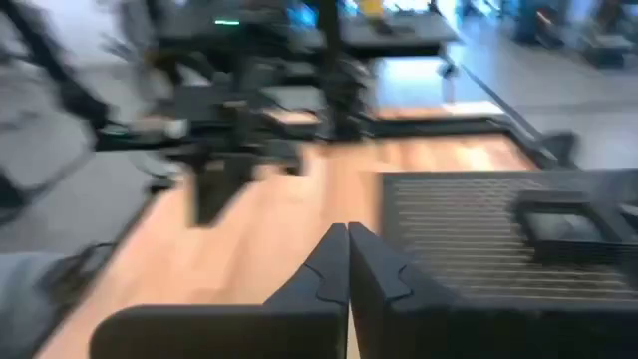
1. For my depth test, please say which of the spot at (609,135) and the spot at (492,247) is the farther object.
the spot at (609,135)
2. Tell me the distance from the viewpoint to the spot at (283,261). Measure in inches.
approx. 18.3 inches
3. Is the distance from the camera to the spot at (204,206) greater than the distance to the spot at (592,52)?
no
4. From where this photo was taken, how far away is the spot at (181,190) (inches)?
approx. 24.9 inches
